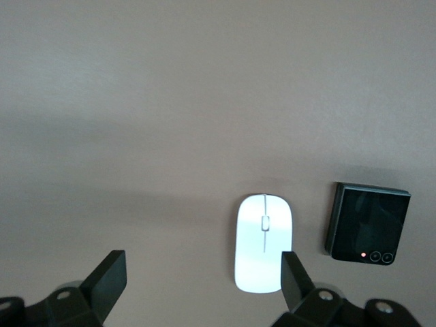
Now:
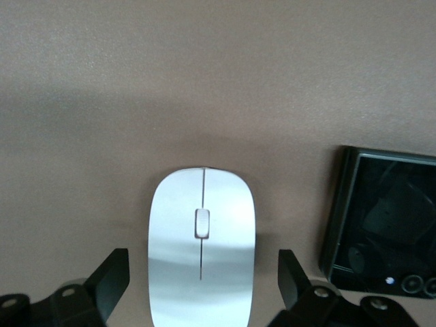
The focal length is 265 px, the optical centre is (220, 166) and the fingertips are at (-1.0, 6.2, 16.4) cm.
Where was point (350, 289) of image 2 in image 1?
[342, 260]
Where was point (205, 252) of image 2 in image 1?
[267, 238]
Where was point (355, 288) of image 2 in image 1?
[345, 259]
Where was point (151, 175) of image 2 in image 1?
[235, 198]
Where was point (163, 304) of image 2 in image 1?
[244, 264]
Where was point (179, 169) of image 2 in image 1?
[251, 195]
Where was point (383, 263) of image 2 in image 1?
[359, 245]
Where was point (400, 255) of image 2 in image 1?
[368, 240]
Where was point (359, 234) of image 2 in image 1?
[346, 229]
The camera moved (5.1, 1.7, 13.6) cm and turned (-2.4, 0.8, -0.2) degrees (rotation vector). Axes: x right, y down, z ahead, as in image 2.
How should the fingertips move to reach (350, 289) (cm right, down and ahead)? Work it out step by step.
Same point in image 1: (342, 260)
Lens distortion: small
With the camera's turn undone = (342, 260) rotated by (2.4, -0.8, 0.2) degrees = (336, 248)
Disparity in y = 248 - 289 = -41 px
Pixels from centre = 248 - 166 = 82 px
Depth = (focal length * move down - pixels from centre * move ahead) / disparity = (265 * 1.7 - 82 * 13.6) / (-41) = (450.5 - 1115.2) / (-41) = -664.7 / (-41) = 16.2 cm
Right of the camera ~ 8.1 cm
Down from the camera ~ 7.7 cm
Offset = (right, down, depth) - fingertips = (8.1, 7.7, 16.2) - (-1.0, 6.2, 16.4) = (9.1, 1.5, -0.2) cm
Between the fingers? no
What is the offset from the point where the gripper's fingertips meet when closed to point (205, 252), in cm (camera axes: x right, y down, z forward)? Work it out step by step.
Same point in image 1: (267, 238)
Lens distortion: small
With the camera's turn undone = (267, 238) rotated by (2.4, -0.8, 0.2) degrees = (262, 226)
Disparity in x = 262 - 205 = 57 px
Pixels from centre = 262 - 220 = 42 px
Depth = (focal length * move right - pixels from centre * move ahead) / disparity = (265 * 5.1 - 42 * 13.6) / 57 = (1351.5 - 571.2) / 57 = 780.3 / 57 = 13.7 cm
Right of the camera = (x - centre x) * depth / focal length = (205 - 220) * 13.7 / 265 = -0.8 cm
Down from the camera = (y - centre y) * depth / focal length = (252 - 166) * 13.7 / 265 = 4.4 cm
Offset = (right, down, depth) - fingertips = (-0.8, 4.4, 13.7) - (-1.0, 6.2, 16.4) = (0.2, -1.8, -2.7) cm
Between the fingers? no
